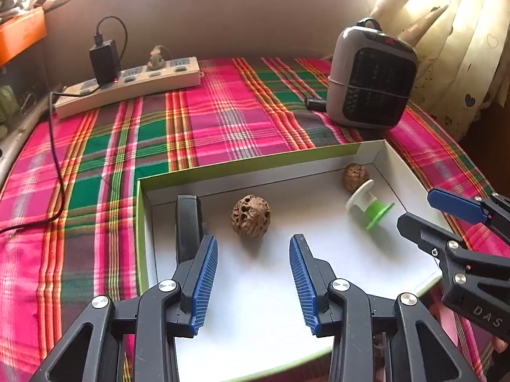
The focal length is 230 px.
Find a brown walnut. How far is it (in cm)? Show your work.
Pixel: (251, 215)
Endpoints: (245, 237), (256, 196)
Span in pixels = √((256 - 245)² + (237 - 196)²) = 42 px
Physical span ≈ 3.0 cm
Depth = focal length × physical span / span in pixels = 230 × 3.0 / 42 = 16.4 cm
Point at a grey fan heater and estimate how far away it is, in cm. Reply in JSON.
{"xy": [371, 77], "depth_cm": 22.4}
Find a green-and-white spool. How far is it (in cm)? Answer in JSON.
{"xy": [369, 204], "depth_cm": 17.5}
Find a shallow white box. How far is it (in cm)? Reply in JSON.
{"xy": [395, 167], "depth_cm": 20.5}
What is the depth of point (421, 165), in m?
0.25
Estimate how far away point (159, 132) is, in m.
0.25
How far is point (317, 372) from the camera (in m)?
0.11
